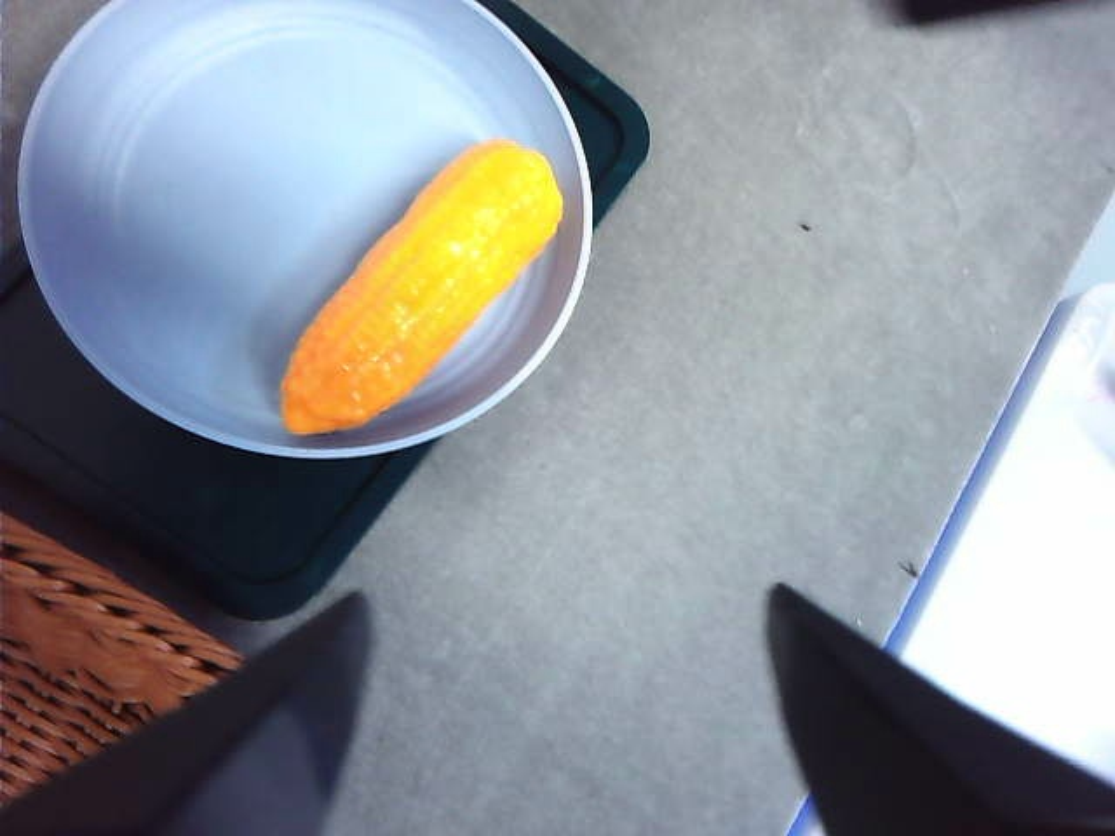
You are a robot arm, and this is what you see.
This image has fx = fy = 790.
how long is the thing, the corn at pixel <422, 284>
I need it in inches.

5.3 inches

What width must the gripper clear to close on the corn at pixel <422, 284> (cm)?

4.3 centimetres

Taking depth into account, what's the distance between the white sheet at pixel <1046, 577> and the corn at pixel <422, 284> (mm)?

309 millimetres

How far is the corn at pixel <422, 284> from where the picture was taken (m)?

0.271 metres

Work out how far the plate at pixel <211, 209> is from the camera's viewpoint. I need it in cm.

30.7 centimetres

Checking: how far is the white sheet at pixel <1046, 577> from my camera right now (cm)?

36.6 centimetres

